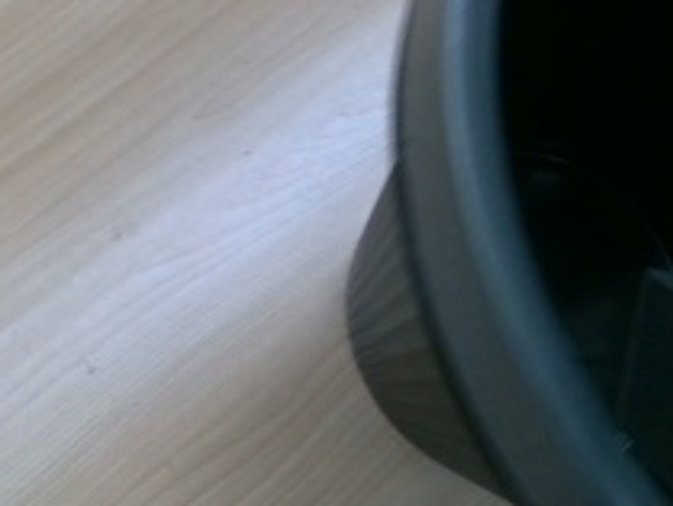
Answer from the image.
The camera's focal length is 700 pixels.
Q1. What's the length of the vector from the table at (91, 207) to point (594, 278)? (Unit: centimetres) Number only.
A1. 28

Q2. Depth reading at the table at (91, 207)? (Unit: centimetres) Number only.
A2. 40

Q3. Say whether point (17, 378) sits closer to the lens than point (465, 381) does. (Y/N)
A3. N

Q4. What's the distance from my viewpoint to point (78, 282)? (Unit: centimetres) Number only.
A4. 39

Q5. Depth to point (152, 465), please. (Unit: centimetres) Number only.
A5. 38

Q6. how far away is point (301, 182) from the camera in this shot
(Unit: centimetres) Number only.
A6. 42

